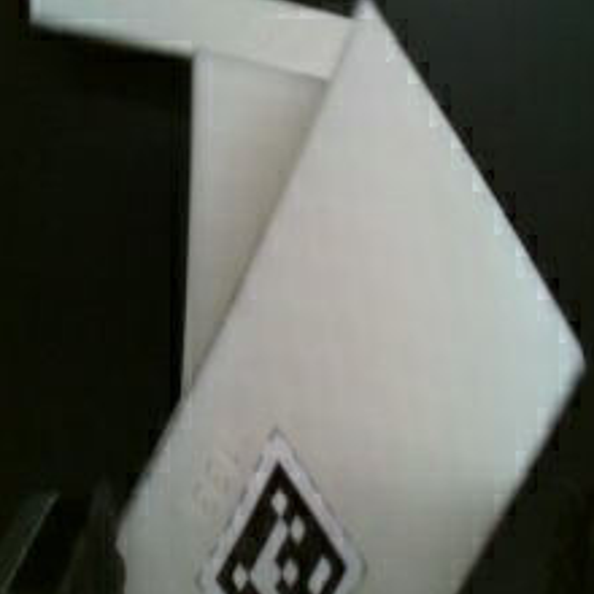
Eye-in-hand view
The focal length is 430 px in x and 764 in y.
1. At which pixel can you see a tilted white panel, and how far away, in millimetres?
376,322, 84 mm
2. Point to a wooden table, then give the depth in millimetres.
wooden table not found
